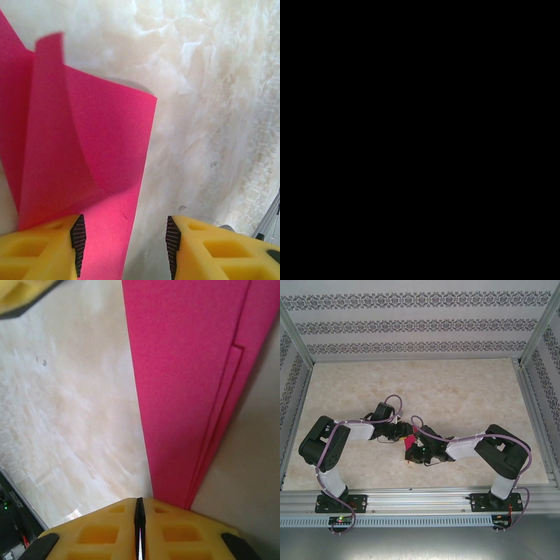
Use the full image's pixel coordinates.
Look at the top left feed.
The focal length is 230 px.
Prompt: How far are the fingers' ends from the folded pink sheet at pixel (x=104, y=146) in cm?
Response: 3.4 centimetres

